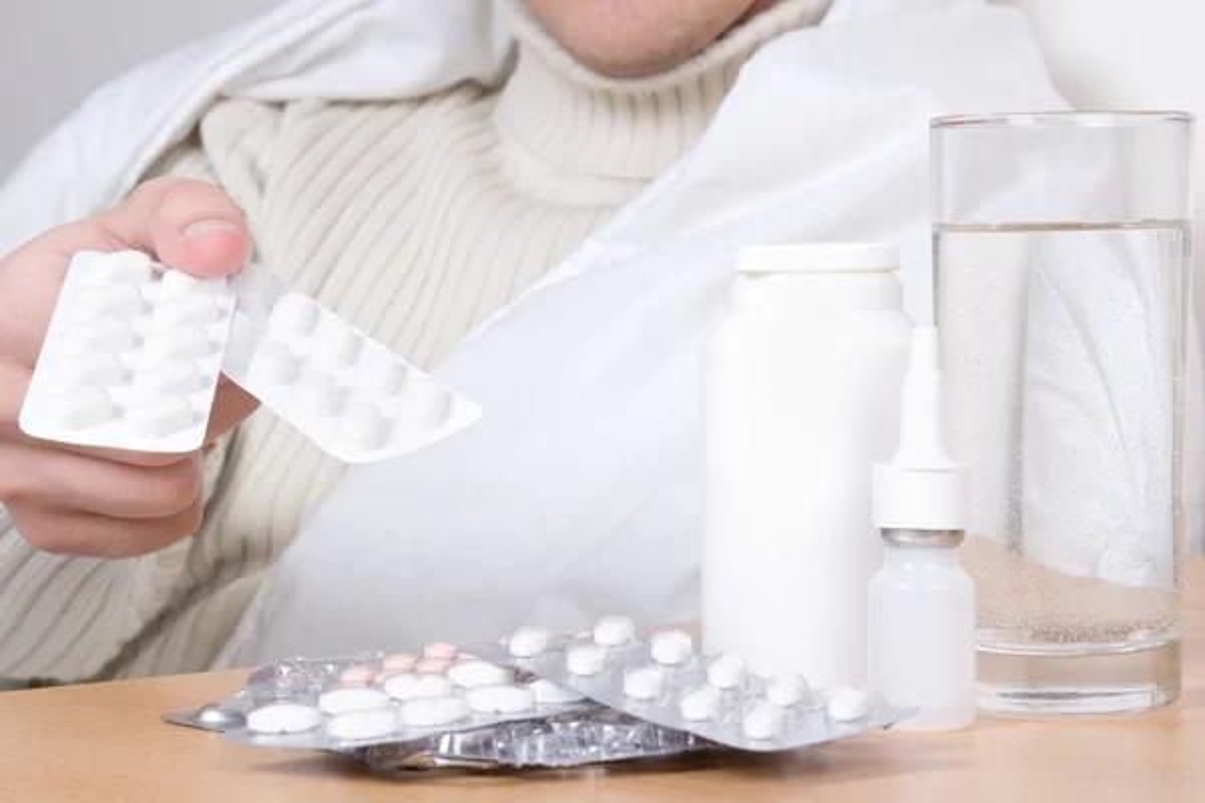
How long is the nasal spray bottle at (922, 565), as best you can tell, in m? I'd say 0.095 meters.
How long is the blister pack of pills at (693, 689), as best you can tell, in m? I'd say 0.101 meters.
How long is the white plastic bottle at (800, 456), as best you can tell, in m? I'd say 0.104 meters.
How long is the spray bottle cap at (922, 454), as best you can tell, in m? I'd say 0.047 meters.
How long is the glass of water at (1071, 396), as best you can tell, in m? I'd say 0.144 meters.
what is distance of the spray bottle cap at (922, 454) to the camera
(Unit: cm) 61.4 centimeters, roughly.
